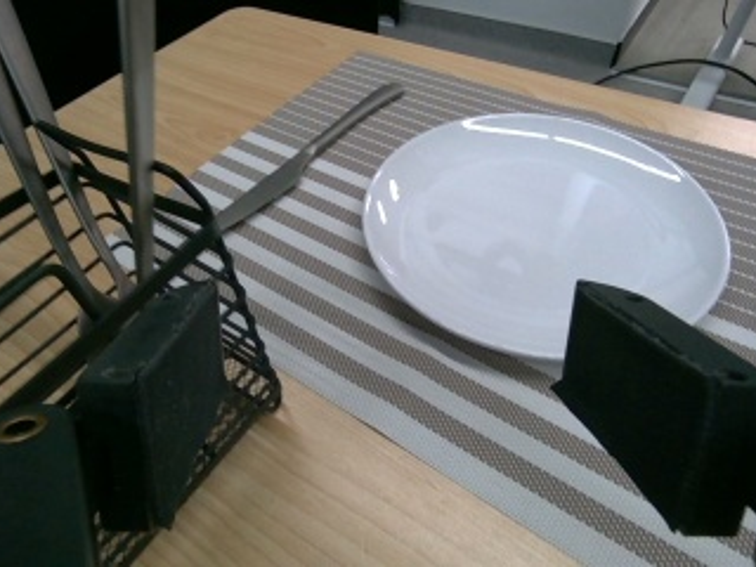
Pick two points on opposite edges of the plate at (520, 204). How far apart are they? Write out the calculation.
Physical size ≈ 19.6 cm
Opposite edges: (364, 207), (730, 268)
Size in pixels = √((730 - 364)² + (268 - 207)²) = 371 px
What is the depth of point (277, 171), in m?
0.361
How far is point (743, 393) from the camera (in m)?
0.065
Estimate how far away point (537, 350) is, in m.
0.240
